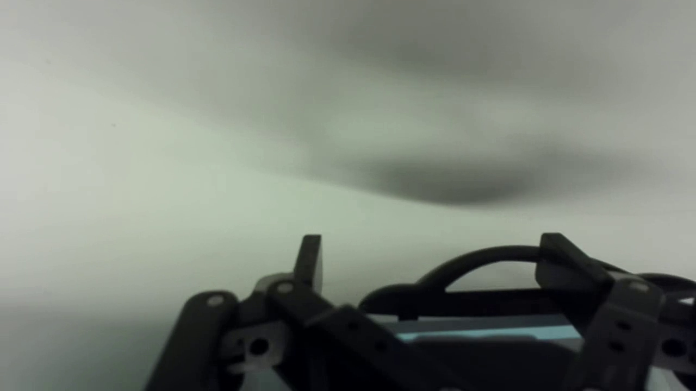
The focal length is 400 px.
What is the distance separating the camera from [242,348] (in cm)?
11.2

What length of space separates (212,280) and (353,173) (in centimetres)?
10.2

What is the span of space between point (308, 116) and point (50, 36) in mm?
105

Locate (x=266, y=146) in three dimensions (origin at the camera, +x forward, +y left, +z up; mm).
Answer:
(186, 39, 24)

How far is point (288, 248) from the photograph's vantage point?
21.7 centimetres

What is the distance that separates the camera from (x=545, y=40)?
0.166m

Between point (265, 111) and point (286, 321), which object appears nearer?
point (286, 321)

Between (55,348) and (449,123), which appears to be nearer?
(449,123)

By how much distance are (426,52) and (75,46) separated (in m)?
0.142

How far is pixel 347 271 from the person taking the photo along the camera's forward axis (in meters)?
0.226

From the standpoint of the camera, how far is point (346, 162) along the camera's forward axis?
192 mm

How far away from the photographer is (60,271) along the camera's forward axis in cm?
21.6

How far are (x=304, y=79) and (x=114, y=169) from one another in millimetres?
100

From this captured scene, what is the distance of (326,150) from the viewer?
18.8cm

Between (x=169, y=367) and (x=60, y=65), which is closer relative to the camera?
(x=169, y=367)

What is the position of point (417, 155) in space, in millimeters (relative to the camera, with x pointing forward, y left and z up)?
(192, -33, 20)

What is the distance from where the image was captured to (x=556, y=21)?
0.534 ft
